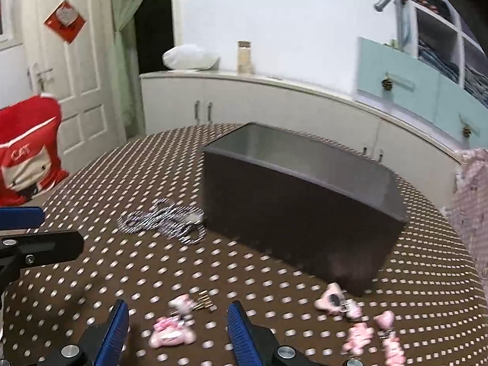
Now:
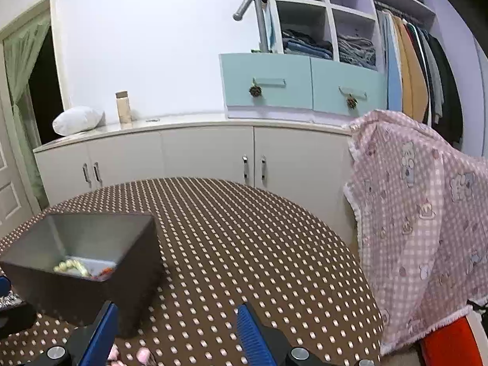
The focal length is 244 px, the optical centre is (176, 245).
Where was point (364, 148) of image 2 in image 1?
[468, 181]
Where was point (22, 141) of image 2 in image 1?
[120, 68]
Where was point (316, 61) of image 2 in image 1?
[444, 79]
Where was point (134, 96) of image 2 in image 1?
[255, 50]
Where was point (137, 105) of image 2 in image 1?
[257, 59]
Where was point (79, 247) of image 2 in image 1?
hidden
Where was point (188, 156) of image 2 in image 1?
[311, 124]
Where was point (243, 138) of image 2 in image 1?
[367, 125]
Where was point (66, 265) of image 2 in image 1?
hidden
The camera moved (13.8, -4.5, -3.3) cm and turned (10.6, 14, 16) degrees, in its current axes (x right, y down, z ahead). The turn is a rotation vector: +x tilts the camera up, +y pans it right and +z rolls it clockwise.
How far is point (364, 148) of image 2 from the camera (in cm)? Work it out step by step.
Same point in image 1: (468, 181)
Lens distortion: too large to triangulate
Depth: about 64.5 cm
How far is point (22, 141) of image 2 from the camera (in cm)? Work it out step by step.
Same point in image 1: (120, 68)
Lens distortion: too large to triangulate
Depth: about 183.0 cm
